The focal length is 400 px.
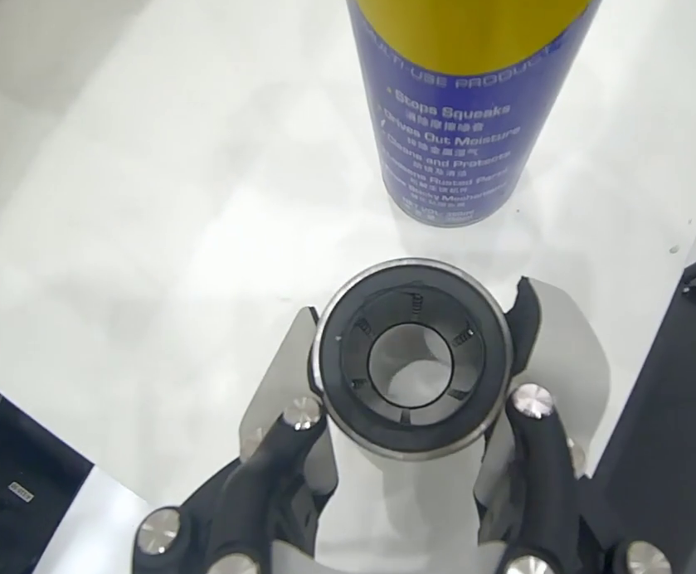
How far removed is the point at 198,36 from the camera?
238 millimetres

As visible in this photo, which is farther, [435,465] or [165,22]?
[165,22]

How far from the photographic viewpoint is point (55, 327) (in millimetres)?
213

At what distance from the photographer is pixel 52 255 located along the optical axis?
0.224 m

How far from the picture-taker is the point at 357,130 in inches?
8.06

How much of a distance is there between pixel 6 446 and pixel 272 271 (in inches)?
26.30

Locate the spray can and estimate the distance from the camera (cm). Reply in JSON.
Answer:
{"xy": [461, 55], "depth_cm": 9.1}

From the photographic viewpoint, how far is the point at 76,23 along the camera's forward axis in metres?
0.261

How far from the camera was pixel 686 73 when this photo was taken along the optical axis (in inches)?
7.05

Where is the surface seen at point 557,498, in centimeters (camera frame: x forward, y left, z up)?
(6.5, -3.7, -3.8)

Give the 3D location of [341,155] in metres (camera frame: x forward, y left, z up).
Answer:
(0.203, 0.005, 0.064)

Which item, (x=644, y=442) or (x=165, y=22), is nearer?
(x=165, y=22)

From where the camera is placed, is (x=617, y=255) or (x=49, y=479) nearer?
(x=617, y=255)

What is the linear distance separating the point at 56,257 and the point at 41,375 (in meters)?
0.061

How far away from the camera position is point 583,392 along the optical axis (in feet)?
0.281

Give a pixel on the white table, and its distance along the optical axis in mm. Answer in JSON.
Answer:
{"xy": [90, 203], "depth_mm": 226}

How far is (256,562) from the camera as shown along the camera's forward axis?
5.9 centimetres

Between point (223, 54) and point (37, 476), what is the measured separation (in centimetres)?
65.1

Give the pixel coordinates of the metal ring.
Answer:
(347, 389)

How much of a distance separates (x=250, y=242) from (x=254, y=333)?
1.76 inches
